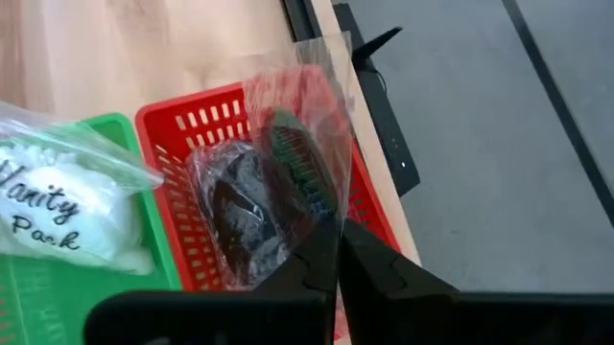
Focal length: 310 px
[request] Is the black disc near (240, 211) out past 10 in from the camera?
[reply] No.
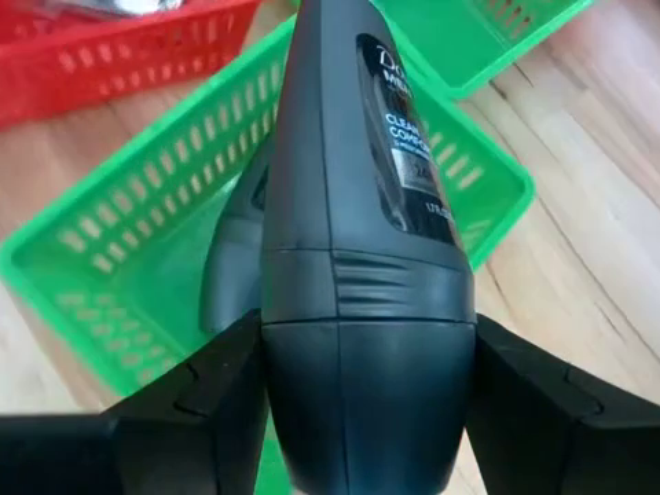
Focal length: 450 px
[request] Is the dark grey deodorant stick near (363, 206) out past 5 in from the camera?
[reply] No.
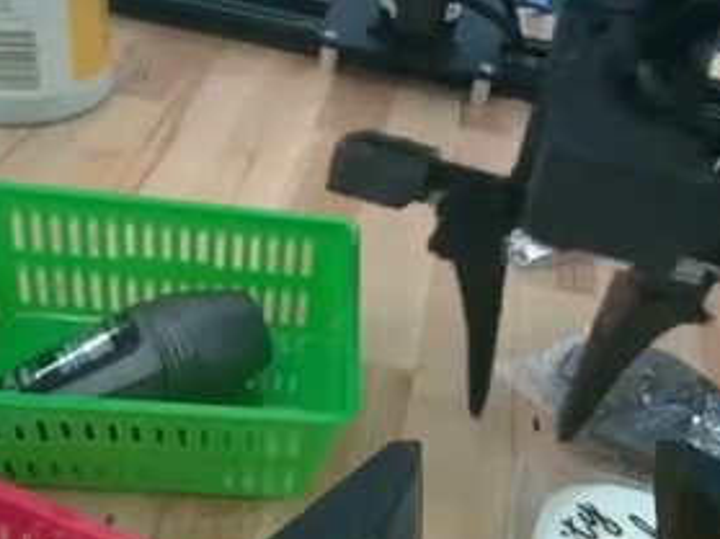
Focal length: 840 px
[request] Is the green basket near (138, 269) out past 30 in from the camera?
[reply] No.
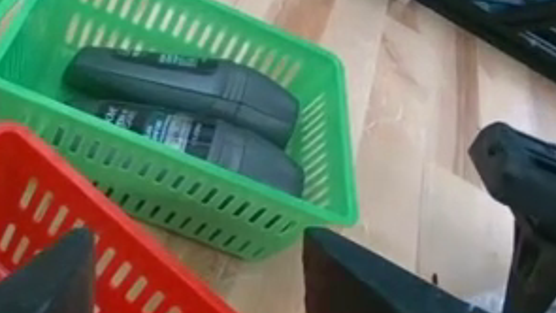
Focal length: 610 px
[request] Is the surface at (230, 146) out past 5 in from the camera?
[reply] Yes.
